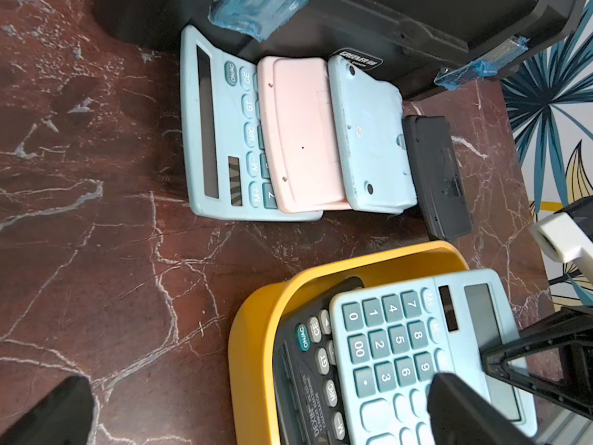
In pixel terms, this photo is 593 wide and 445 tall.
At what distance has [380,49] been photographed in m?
0.301

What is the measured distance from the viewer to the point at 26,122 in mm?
185

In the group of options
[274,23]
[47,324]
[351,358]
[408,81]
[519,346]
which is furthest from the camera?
[408,81]

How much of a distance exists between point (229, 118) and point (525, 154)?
688 mm

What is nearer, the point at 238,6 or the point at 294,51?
the point at 238,6

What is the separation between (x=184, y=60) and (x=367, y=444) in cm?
27.3

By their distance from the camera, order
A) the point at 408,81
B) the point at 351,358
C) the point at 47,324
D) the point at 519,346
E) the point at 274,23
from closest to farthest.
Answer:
1. the point at 47,324
2. the point at 274,23
3. the point at 351,358
4. the point at 519,346
5. the point at 408,81

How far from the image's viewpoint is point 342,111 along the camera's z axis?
0.903 ft

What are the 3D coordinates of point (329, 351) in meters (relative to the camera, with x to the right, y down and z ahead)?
(0.023, 0.087, 0.273)

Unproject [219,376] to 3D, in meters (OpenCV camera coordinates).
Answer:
(-0.054, 0.097, 0.246)

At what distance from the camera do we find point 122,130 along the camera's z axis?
22.2 centimetres

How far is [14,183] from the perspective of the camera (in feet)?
0.589

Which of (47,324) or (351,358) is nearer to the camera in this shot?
(47,324)

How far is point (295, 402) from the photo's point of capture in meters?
0.244

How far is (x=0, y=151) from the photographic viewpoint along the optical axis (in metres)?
0.176

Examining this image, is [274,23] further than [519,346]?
No

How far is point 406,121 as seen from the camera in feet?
1.138

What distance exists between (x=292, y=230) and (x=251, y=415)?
0.138 metres

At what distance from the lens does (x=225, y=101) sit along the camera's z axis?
0.249 metres

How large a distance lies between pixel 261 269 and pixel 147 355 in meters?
0.099

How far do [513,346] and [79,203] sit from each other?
0.327m

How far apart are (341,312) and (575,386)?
180 millimetres

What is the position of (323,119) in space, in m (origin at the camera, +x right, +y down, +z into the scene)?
(0.020, -0.078, 0.280)
